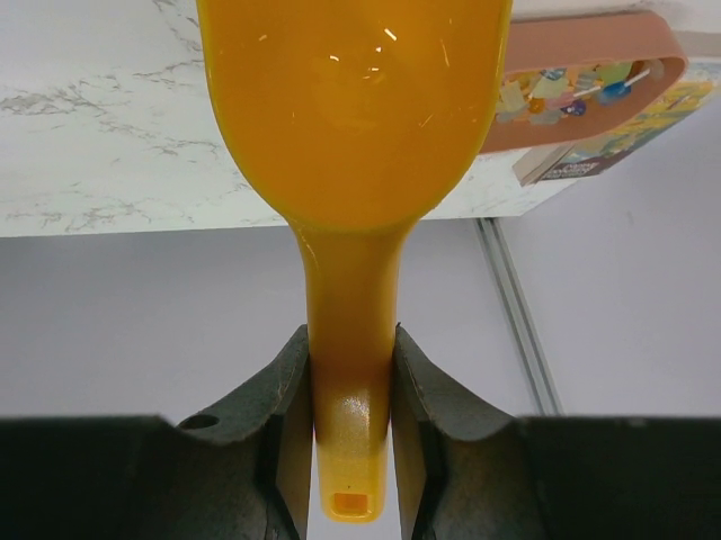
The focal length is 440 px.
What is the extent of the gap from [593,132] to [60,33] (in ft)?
1.296

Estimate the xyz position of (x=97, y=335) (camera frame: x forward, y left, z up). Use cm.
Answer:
(46.4, 27.8, -6.9)

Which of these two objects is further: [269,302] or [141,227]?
[269,302]

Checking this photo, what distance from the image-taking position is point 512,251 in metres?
0.735

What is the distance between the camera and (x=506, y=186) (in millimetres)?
573

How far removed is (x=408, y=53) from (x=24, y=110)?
28.5 centimetres

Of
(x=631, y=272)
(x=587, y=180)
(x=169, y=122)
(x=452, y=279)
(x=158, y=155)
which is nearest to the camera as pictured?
(x=169, y=122)

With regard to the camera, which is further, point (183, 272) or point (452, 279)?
point (452, 279)

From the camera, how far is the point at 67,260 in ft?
1.554

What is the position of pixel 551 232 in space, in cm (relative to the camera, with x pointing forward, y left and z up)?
(66.5, -29.2, 5.9)

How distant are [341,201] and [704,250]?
1.817 feet

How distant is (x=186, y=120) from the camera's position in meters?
0.309

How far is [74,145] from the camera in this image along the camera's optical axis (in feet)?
1.000

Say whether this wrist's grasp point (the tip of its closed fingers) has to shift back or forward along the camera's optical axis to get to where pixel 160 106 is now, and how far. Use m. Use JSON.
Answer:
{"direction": "forward", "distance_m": 0.140}

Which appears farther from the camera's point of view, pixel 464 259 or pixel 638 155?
pixel 464 259

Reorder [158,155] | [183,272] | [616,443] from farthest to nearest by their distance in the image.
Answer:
1. [183,272]
2. [158,155]
3. [616,443]

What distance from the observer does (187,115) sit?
303 mm

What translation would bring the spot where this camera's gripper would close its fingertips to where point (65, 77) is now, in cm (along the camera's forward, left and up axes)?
(10.0, 16.6, 13.2)

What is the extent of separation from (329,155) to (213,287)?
0.473 m

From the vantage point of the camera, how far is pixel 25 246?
18.15 inches

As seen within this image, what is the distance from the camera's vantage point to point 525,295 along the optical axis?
71.6 centimetres

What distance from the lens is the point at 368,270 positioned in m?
0.104

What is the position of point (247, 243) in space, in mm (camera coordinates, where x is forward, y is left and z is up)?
(566, 143, 36)

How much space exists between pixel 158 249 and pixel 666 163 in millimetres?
610

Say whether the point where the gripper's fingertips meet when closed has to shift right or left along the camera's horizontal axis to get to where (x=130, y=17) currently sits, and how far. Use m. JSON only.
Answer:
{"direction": "left", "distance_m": 0.116}

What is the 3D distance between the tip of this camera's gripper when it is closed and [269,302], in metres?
0.421

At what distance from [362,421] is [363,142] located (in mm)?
75
